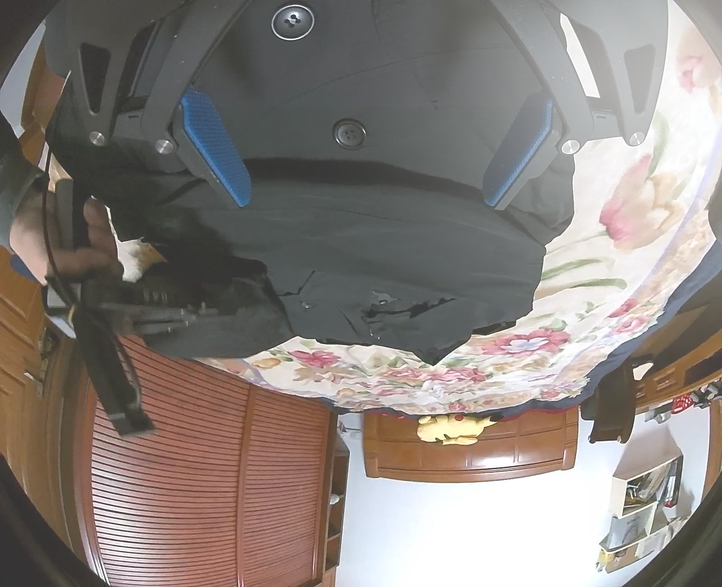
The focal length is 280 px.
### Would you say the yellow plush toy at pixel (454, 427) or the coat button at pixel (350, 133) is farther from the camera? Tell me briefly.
The yellow plush toy is farther.

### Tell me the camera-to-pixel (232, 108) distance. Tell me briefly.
5.4 in, roughly.

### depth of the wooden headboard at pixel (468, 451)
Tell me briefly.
55.0 in, roughly.

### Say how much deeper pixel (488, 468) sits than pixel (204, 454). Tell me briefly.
22.8 in farther.

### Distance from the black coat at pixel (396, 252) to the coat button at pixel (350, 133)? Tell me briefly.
It's about 5.2 in.

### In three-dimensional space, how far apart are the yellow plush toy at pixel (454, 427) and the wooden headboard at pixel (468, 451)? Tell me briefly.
Roughly 10.8 in.

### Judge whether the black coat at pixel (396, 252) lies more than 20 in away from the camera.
Nope

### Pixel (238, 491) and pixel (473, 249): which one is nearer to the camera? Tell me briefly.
Pixel (473, 249) sits closer.

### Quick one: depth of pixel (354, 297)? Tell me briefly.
It's about 14.7 in away.

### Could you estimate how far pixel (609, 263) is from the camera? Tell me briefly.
I'd estimate 10.4 in.

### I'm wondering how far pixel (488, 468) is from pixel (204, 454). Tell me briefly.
That's roughly 60.3 in.

